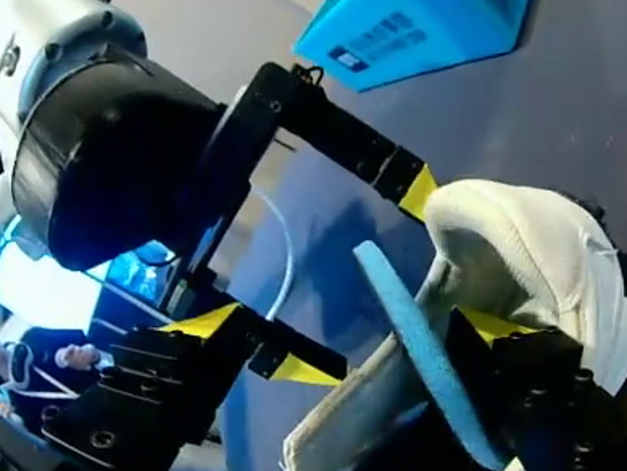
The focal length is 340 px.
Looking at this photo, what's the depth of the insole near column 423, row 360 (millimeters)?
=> 87 mm
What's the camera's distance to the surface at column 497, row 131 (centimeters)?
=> 23.4 cm
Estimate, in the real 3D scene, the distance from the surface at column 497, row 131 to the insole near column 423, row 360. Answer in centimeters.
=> 22.1 cm
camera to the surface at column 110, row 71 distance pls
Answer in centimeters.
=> 8.3 cm
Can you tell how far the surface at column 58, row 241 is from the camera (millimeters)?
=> 77 mm
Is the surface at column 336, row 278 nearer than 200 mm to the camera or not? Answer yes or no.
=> no
